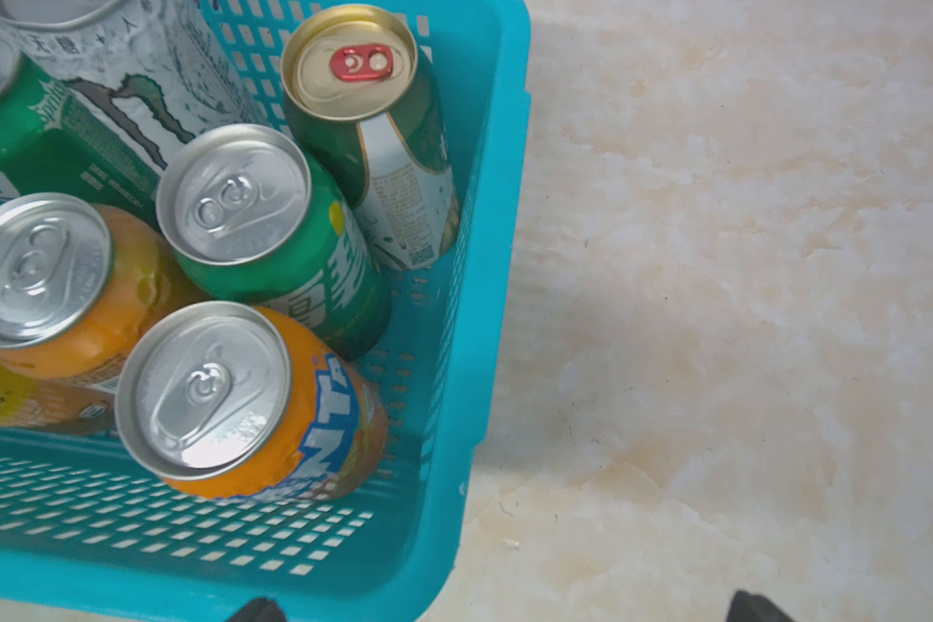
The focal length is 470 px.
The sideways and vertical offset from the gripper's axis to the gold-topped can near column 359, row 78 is 6.0 cm to the left and 9.1 cm up.
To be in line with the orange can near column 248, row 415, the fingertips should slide 8.2 cm to the left.
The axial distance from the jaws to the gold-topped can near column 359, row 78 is 13.9 cm.
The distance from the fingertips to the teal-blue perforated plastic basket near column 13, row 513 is 20.3 cm.
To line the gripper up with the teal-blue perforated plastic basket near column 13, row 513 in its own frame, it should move 18.8 cm to the left and 4.5 cm down.
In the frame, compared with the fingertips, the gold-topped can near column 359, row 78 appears higher.
